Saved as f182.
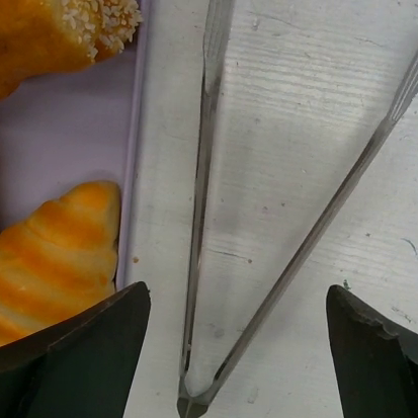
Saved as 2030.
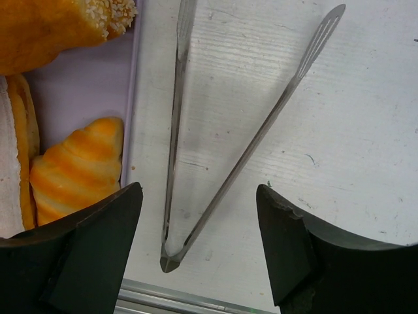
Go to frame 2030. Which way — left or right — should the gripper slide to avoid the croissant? right
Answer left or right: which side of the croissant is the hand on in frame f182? right
